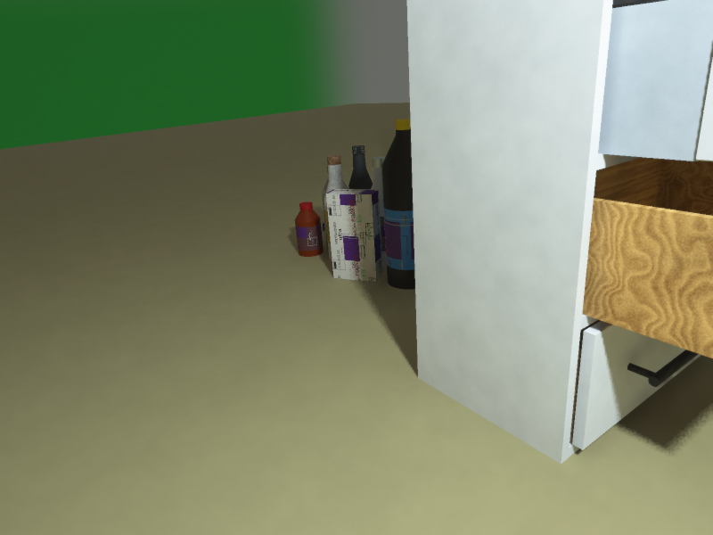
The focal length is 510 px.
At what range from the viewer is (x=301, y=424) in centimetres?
62.3

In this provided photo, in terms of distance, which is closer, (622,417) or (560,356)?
(560,356)

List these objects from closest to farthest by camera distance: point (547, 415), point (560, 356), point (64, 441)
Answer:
point (560, 356) < point (547, 415) < point (64, 441)

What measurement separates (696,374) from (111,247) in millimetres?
1332

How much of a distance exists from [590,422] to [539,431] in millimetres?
52

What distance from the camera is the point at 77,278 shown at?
3.840ft

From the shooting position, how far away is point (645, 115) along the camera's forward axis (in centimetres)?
39.8

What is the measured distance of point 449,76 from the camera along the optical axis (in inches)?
20.38

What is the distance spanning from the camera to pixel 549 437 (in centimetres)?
53.7

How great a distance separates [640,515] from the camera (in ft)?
1.534

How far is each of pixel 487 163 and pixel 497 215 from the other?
5.2 cm

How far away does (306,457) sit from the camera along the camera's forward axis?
56.8 cm

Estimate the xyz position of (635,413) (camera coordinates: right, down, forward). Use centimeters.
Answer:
(32.7, 17.1, 60.1)

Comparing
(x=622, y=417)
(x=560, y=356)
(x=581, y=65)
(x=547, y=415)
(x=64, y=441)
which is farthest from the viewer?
(x=64, y=441)

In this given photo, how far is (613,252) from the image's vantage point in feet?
1.472

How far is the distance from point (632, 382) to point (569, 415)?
0.333ft

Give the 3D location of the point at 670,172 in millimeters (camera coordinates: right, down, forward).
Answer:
(408, -123, 664)

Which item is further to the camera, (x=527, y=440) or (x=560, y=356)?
(x=527, y=440)

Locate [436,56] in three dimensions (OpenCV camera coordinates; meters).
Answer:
(0.082, -0.216, 0.525)

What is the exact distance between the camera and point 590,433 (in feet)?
1.743

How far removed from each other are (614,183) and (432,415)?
0.353 metres

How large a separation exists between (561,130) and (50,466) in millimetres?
643

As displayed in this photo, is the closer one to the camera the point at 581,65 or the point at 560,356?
the point at 581,65
